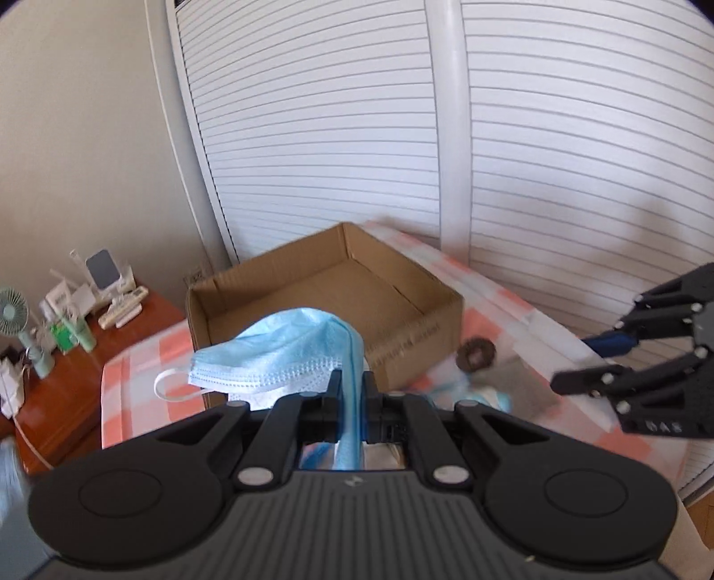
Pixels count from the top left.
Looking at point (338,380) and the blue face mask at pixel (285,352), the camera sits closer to point (338,380).
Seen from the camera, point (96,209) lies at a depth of 0.68 m.
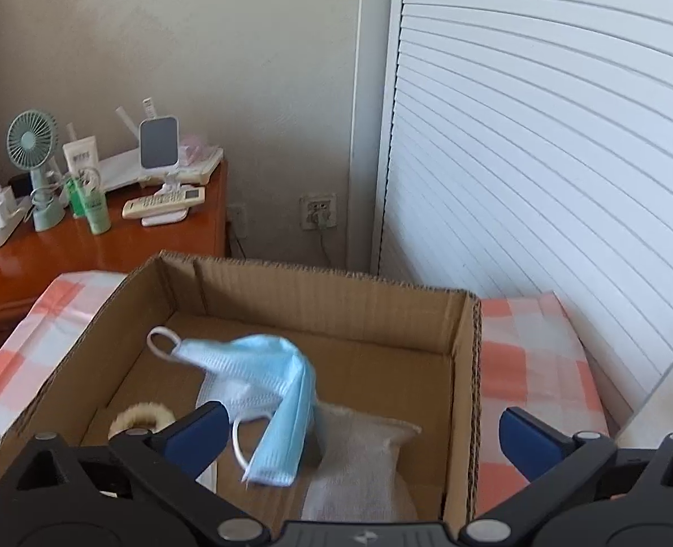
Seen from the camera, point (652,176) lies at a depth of 0.25 m.
